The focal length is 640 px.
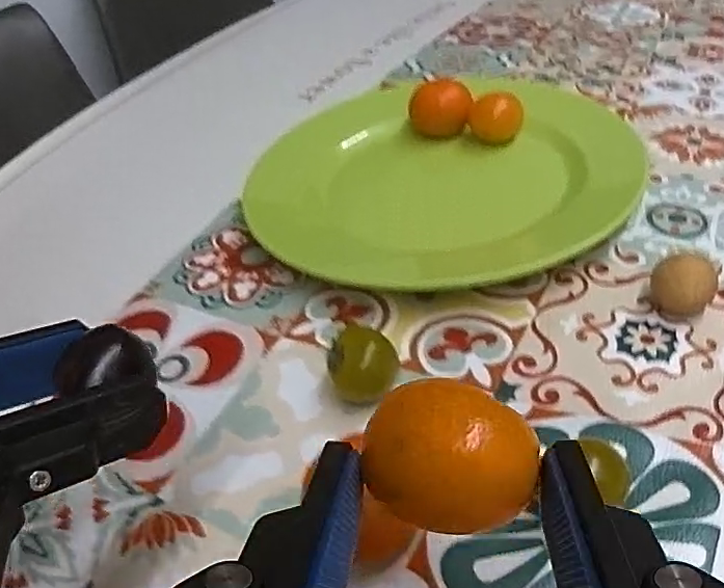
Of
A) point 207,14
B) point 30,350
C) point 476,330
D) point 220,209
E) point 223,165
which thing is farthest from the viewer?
point 207,14

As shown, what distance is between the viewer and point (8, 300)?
0.354 metres

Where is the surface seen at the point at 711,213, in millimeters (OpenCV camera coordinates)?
(181, -42, 297)

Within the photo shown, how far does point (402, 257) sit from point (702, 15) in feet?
1.639

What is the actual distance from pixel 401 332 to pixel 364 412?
0.144 feet

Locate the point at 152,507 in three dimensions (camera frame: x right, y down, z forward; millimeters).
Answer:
(-81, 80, 224)

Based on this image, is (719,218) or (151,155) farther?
(151,155)

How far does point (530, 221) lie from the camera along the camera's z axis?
1.003 feet

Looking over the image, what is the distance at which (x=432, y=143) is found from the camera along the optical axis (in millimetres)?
385

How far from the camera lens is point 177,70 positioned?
630 millimetres

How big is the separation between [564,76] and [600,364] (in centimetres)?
29.9

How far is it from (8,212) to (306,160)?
0.858ft

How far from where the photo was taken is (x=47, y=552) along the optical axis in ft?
0.702

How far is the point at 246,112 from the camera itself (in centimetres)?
49.7

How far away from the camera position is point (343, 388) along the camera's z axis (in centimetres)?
23.7

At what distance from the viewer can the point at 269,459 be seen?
0.233 m

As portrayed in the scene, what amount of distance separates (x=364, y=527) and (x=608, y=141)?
257 millimetres

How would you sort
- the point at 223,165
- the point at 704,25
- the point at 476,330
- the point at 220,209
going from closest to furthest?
the point at 476,330, the point at 220,209, the point at 223,165, the point at 704,25

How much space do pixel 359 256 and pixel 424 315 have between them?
42mm

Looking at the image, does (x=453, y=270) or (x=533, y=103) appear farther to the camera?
(x=533, y=103)

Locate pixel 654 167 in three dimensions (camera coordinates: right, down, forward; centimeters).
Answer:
(16.8, -7.3, 33.8)

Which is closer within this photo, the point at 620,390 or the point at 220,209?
the point at 620,390

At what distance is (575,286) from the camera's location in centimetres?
27.4
